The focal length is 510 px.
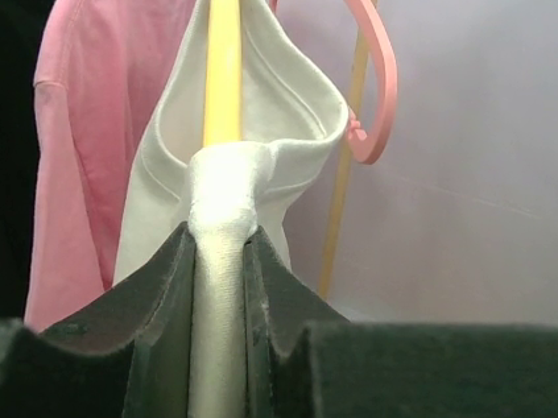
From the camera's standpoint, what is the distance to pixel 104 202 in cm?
41.7

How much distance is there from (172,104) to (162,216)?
0.042 m

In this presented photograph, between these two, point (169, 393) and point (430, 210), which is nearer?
point (169, 393)

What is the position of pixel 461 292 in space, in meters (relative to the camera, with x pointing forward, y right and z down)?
(0.709, 0.241, 0.110)

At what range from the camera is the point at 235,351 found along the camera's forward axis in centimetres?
11.1

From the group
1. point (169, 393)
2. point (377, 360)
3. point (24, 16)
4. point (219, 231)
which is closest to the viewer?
point (377, 360)

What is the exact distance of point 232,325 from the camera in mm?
114

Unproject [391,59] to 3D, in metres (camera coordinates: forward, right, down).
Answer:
(0.299, 0.065, -0.087)

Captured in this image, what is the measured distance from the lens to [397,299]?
29.85 inches

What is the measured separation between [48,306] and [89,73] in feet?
0.556

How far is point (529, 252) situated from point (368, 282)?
8.65 inches

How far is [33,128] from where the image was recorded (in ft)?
1.287

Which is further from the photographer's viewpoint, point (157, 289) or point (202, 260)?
point (202, 260)

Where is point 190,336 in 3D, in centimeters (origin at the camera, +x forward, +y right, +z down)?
(11.4, -2.0, 2.8)

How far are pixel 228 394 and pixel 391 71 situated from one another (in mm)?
234

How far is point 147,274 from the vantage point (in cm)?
10.3

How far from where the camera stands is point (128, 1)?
408 mm

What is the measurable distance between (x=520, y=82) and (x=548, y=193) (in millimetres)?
133

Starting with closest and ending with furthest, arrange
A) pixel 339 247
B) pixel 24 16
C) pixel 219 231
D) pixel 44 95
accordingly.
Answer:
pixel 219 231, pixel 44 95, pixel 24 16, pixel 339 247

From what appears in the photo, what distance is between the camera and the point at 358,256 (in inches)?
29.88

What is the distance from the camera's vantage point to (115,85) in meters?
0.401

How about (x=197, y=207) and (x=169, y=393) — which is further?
(x=197, y=207)

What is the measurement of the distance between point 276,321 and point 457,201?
2.038 ft
